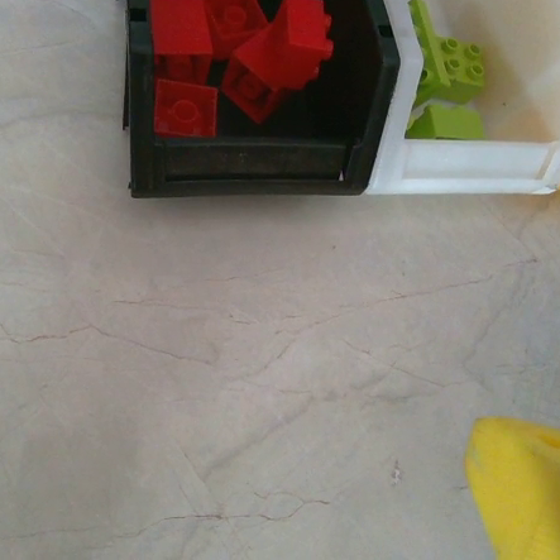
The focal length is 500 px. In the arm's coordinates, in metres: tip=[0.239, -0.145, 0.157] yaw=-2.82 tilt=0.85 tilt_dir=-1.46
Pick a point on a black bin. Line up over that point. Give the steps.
Black bin: at (316, 146)
Spot straight below the gripper: (142, 450)
Offset right in the picture ≈ 0.071 m
Offset up in the picture ≈ 0.135 m
Picture right, in the arm's axes = (cos(yaw), sin(yaw)) = (cos(-2.82), sin(-2.82)) = (-0.949, -0.316)
Picture up, in the arm's axes = (-sin(yaw), cos(yaw)) = (0.316, -0.949)
Move = offset right · picture right + offset up · picture up = 0.071 · (-0.949, -0.316) + 0.135 · (0.316, -0.949) = (-0.025, -0.151) m
New position = tip + move = (0.239, -0.145) + (-0.025, -0.151) = (0.214, -0.296) m
Length of the move = √((-0.025)² + (-0.151)²) = 0.153 m
Lined up already (within 0.02 m)? 0.153 ≥ 0.02, so no
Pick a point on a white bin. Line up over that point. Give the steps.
White bin: at (516, 4)
Spot straight below the gripper: (142, 450)
Offset right in the picture ≈ 0.202 m
Offset up in the picture ≈ 0.244 m
Picture right, in the arm's axes = (cos(yaw), sin(yaw)) = (cos(-2.82), sin(-2.82)) = (-0.949, -0.316)
Picture up, in the arm's axes = (-sin(yaw), cos(yaw)) = (0.316, -0.949)
Move = offset right · picture right + offset up · picture up = 0.202 · (-0.949, -0.316) + 0.244 · (0.316, -0.949) = (-0.115, -0.295) m
New position = tip + move = (0.239, -0.145) + (-0.115, -0.295) = (0.124, -0.440) m
Length of the move = √((-0.115)² + (-0.295)²) = 0.317 m
Lined up already (within 0.02 m)? 0.317 ≥ 0.02, so no
